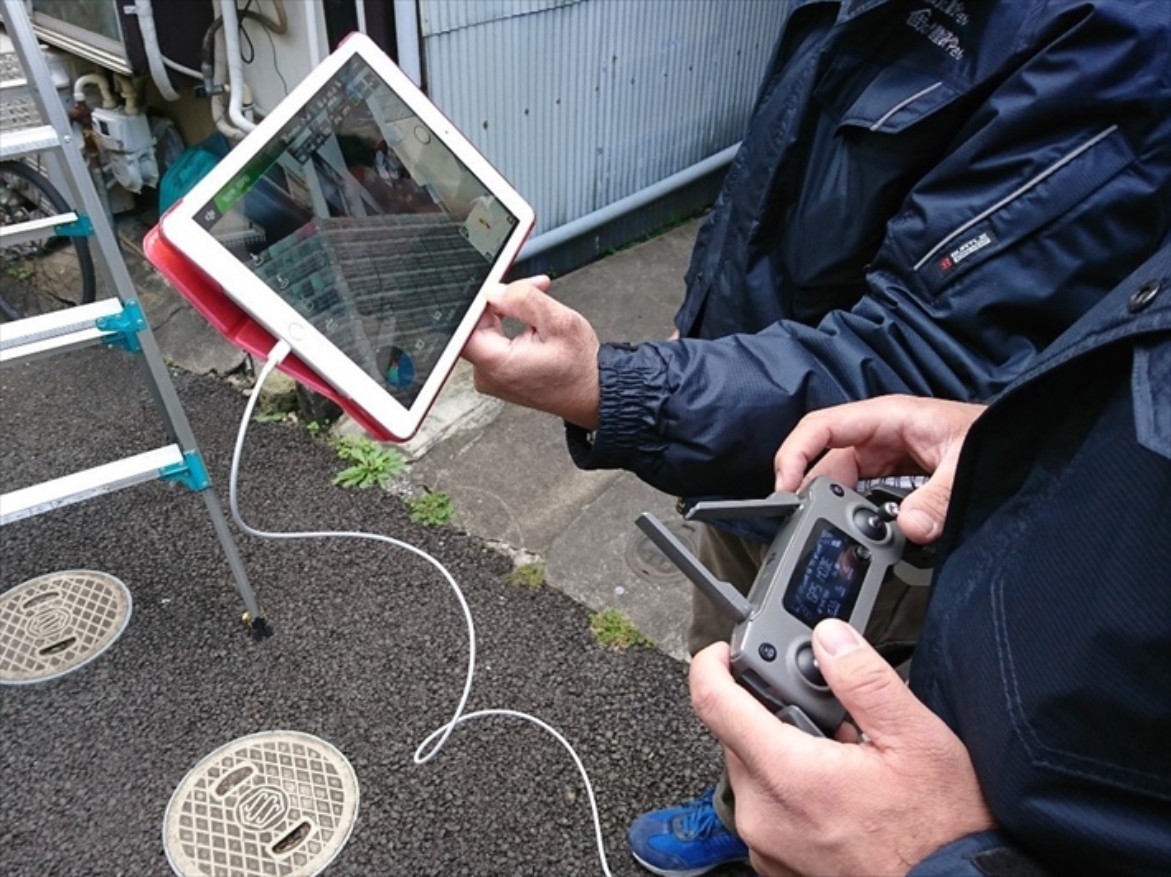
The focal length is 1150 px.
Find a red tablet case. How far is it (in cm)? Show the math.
Location: (243, 325)
Edge pixels: (144, 243), (398, 440)
Size in the image = sqrt((398 - 144)^2 + (440 - 243)^2) = 321 px
Real size: about 20.9 cm
Distance from the camera = focal length * real size / size in the image = 1150 * 20.9 / 321 = 74.9 cm
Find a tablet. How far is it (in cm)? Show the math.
Location: (358, 234)
Edge pixels: (292, 93), (434, 399)
Size in the image = sqrt((434 - 292)^2 + (399 - 93)^2) = 337 px
Real size: about 23.4 cm
Distance from the camera = focal length * real size / size in the image = 1150 * 23.4 / 337 = 79.9 cm
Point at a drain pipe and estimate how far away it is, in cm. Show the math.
Location: (625, 205)
Edge pixels: (517, 256), (739, 147)
Size in the image = sqrt((739 - 517)^2 + (256 - 147)^2) = 247 px
Real size: about 44.3 cm
Distance from the camera = focal length * real size / size in the image = 1150 * 44.3 / 247 = 206.3 cm
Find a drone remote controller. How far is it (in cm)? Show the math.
Location: (795, 589)
Edge pixels: (769, 708), (822, 477)
Size in the image = sqrt((822 - 769)^2 + (708 - 477)^2) = 237 px
Real size: about 13.4 cm
Distance from the camera = focal length * real size / size in the image = 1150 * 13.4 / 237 = 65.0 cm
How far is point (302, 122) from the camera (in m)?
0.775
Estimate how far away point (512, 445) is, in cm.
166.2
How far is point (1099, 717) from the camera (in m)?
0.495
